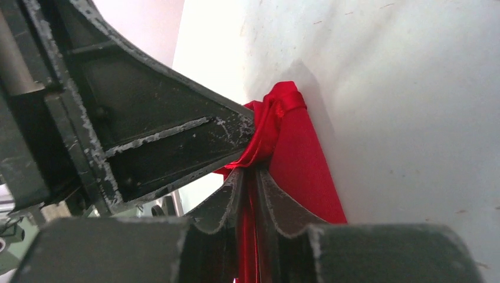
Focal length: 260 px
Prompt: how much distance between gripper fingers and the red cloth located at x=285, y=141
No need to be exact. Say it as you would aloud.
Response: Thirty-four millimetres.

